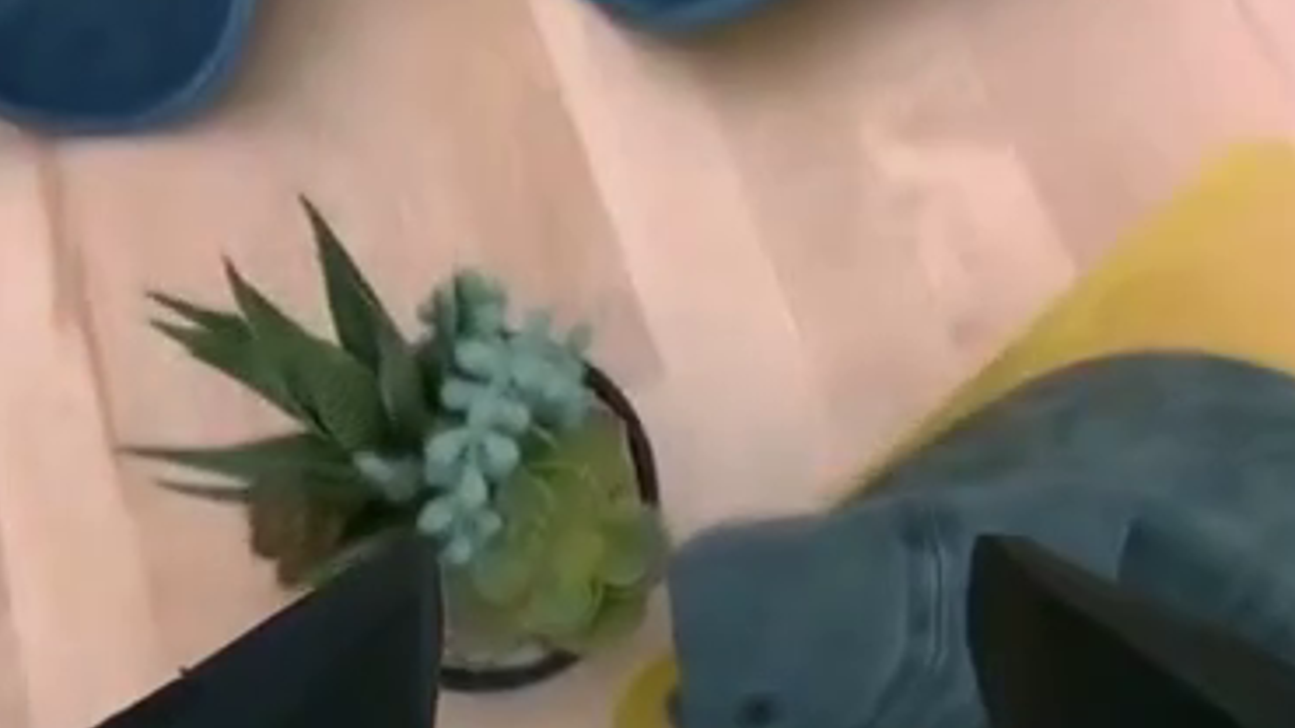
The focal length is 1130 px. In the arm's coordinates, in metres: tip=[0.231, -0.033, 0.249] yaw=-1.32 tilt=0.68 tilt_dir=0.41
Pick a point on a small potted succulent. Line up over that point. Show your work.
Small potted succulent: pixel (463, 456)
Going straight down, the gripper lands at: (722, 672)
Error right in the picture ≈ -0.059 m
Error up in the picture ≈ 0.050 m
Picture right, in the arm's axes = (cos(yaw), sin(yaw)) = (cos(-1.32), sin(-1.32)) = (0.248, -0.969)
Picture up, in the arm's axes = (-sin(yaw), cos(yaw)) = (0.969, 0.248)
Move = error right * picture right + error up * picture up = -0.059 * (0.248, -0.969) + 0.050 * (0.969, 0.248) = (0.034, 0.070) m
Goal = tip + move = (0.231, -0.033) + (0.034, 0.070) = (0.265, 0.037) m
Distance to move = sqrt(0.034^2 + 0.070^2) = 0.078 m
Lined up before the move (within 0.02 m)? 0.078 >= 0.02, so no
